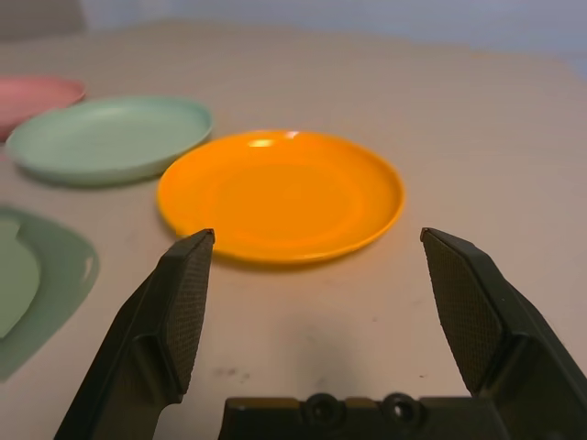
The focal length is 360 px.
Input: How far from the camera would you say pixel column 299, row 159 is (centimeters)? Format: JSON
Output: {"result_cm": 35.3}
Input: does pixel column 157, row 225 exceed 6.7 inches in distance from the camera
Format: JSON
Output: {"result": true}
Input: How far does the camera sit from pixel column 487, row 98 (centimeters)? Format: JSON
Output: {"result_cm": 50.9}
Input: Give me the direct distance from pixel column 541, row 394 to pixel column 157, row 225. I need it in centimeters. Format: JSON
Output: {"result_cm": 24.6}
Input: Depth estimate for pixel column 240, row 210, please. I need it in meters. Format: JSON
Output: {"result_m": 0.284}
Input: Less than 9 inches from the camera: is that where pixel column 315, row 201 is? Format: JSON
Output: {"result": false}
